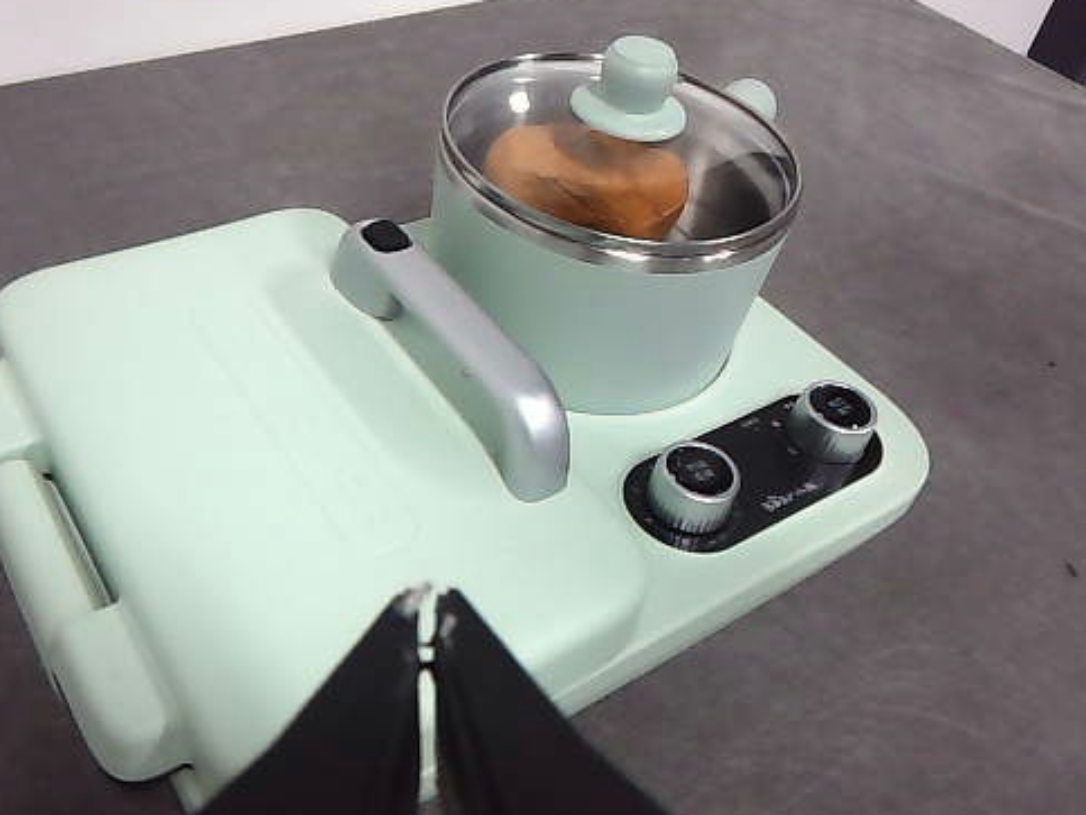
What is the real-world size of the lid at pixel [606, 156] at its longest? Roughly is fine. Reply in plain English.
Probably 16 cm.
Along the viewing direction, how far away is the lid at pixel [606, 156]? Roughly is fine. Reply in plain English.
It's 44 cm away.
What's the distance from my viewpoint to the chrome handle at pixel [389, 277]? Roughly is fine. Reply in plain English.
Looks like 39 cm.
